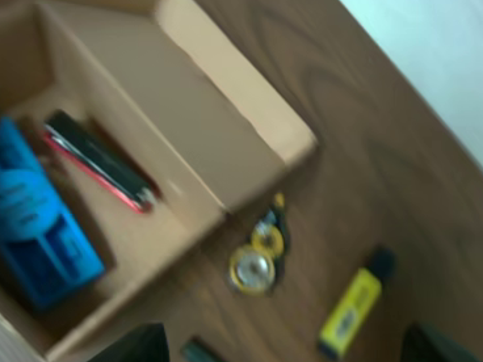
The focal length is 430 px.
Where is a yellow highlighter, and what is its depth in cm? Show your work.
Pixel: (341, 327)
Edges: (325, 354), (388, 251)
Size in the image = √((388 − 325)² + (354 − 251)²) = 121 px
Physical size ≈ 11.5 cm
Depth = focal length × physical size / size in the image = 430 × 11.5 / 121 = 40.9 cm
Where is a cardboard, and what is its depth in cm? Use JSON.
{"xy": [129, 60], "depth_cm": 31.8}
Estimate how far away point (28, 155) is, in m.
0.321
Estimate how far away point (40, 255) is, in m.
0.309
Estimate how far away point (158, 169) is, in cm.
32.9
